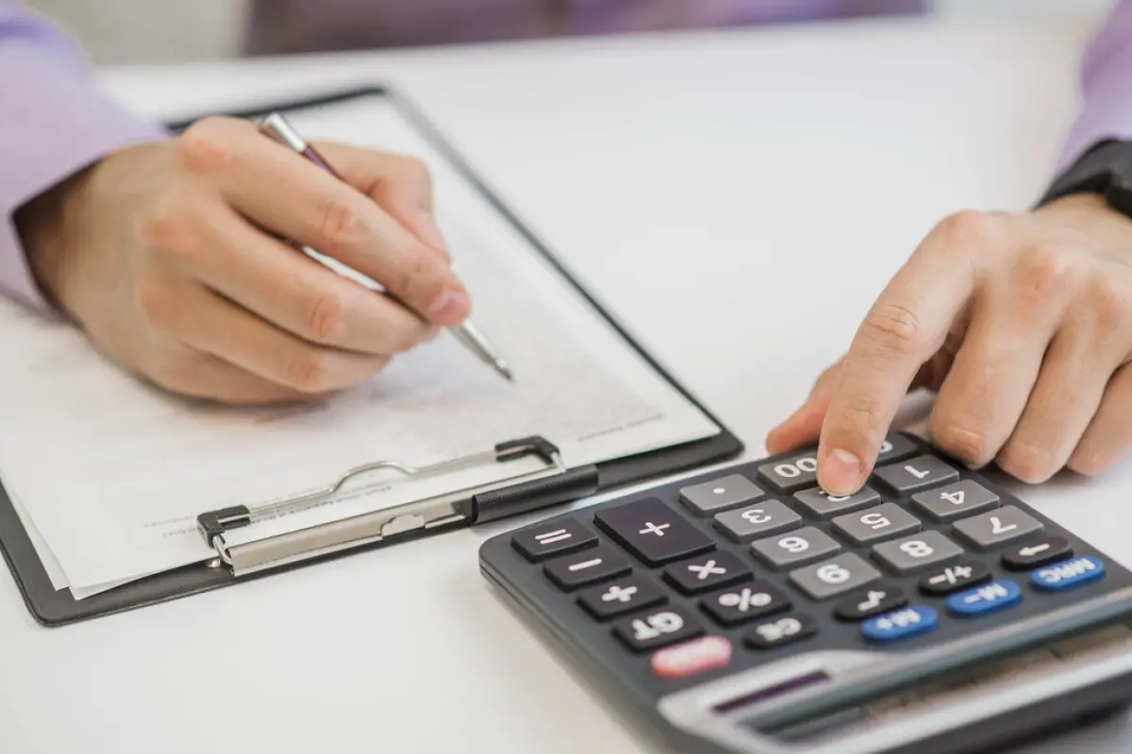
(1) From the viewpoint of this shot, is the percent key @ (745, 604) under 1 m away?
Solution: yep
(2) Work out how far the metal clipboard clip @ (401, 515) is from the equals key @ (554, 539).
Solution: 0.053 m
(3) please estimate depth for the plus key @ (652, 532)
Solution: 0.517 m
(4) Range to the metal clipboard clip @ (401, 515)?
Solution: 0.551 m
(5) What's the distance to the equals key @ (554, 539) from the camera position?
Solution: 0.518 m
